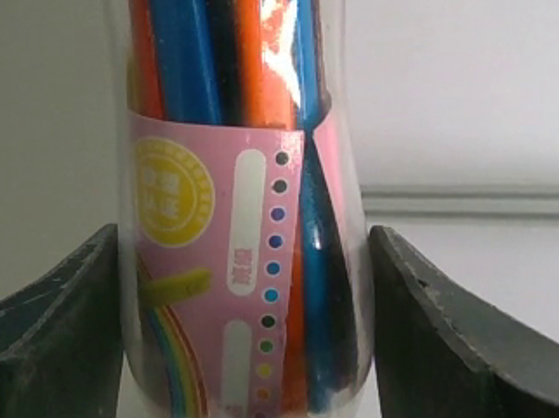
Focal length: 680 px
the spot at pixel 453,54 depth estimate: 63.9 cm
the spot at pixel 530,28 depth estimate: 59.7 cm
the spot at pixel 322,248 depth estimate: 11.6 cm
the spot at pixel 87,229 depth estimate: 50.3 cm
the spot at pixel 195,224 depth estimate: 11.1 cm
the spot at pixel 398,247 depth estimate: 12.7 cm
